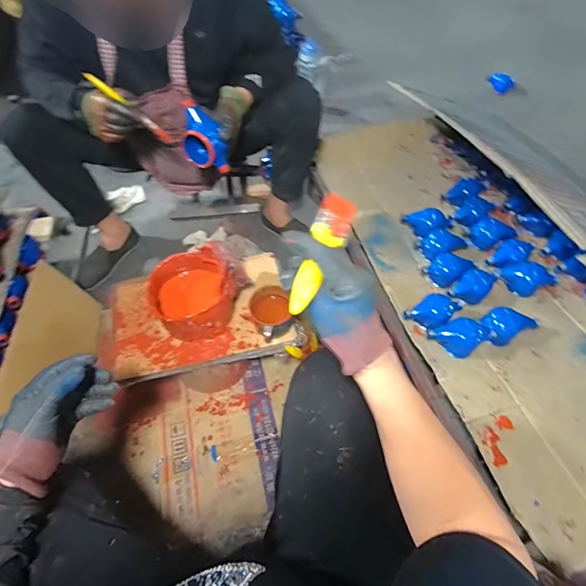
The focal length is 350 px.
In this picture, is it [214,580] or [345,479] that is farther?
[345,479]

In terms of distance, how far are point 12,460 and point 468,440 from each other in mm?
807

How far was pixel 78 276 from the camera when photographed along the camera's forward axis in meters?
1.14

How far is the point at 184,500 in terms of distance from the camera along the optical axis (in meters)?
0.79

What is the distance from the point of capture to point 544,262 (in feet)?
3.51

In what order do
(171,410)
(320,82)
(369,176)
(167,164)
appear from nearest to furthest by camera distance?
(171,410)
(167,164)
(369,176)
(320,82)

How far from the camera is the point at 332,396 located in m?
0.45

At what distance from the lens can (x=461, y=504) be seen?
0.32 meters

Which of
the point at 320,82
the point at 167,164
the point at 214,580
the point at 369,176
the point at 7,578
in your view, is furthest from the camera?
the point at 320,82

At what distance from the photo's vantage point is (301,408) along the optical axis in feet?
1.54

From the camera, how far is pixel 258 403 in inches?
36.14

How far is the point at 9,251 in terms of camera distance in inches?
33.45

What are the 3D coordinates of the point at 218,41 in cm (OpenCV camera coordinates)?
(-18.5, -62.6, 87.4)

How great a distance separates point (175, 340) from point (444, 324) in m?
0.66

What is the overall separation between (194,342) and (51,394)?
1.254ft

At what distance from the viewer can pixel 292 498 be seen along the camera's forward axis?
0.46 meters

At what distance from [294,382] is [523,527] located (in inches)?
22.62

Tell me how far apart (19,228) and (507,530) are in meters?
1.12

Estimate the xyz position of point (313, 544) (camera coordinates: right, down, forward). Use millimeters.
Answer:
(24, 299, 417)

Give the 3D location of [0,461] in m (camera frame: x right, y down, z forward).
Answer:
(-0.289, 0.167, 0.347)

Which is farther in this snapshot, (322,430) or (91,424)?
(91,424)

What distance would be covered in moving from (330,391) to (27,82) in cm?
101.2

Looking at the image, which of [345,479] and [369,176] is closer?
[345,479]
